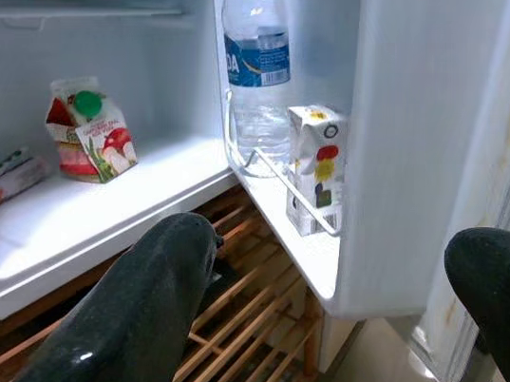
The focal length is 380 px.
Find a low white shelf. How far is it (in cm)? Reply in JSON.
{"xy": [115, 196], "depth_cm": 43.6}
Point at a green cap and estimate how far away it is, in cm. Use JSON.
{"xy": [87, 103], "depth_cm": 43.5}
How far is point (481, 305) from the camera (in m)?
0.088
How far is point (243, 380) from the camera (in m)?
0.646
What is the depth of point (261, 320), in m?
0.574
